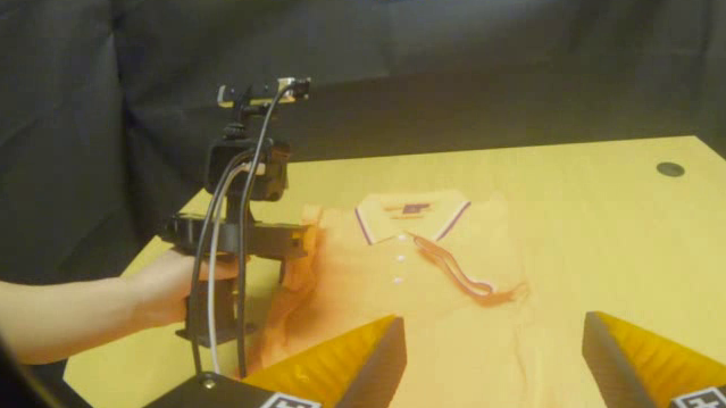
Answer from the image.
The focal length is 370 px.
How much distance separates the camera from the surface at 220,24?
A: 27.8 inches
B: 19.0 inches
A
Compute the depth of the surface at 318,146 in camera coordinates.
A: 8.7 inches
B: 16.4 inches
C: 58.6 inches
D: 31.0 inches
D
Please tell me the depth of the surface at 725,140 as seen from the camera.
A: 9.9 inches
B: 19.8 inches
B
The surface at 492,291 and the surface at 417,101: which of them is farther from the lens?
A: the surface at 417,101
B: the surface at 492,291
A
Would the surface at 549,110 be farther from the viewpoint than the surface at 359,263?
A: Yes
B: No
A
